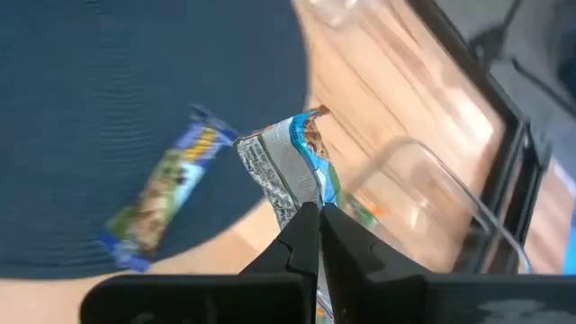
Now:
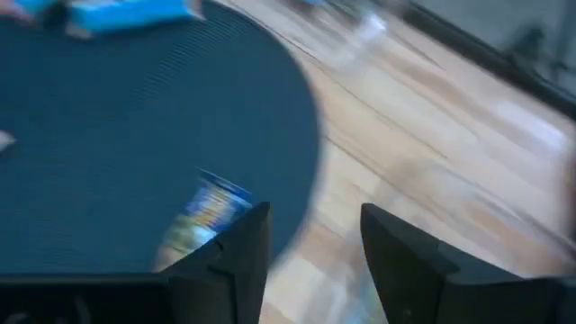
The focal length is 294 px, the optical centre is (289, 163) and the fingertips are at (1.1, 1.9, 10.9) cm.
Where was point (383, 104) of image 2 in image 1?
[365, 70]
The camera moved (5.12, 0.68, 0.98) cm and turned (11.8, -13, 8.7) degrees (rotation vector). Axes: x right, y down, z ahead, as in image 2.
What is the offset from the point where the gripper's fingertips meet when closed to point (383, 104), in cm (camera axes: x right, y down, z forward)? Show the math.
Match in image 1: (365, 70)
Lens distortion: small
Without the rotation = (365, 70) rotated by (-11.8, 13, -8.7) degrees = (425, 113)
Shift in x = 425 − 383 = 42 px
Pixels from centre = 425 − 289 = 136 px
Depth = (focal length × move right − pixels from centre × move ahead) ÷ shift = (294 × 5.12 − 136 × 0.98) ÷ 42 = (1505.28 − 133.28) ÷ 42 = 1372 ÷ 42 = 32.7 cm
Right of the camera ≈ 10.6 cm
Down from the camera ≈ -6.7 cm
From the fingertips = (right, down, depth) − fingertips = (10.6, -6.7, 32.7) − (1.1, 1.9, 10.9) = (9.5, -8.6, 21.8) cm
Between the fingers? no
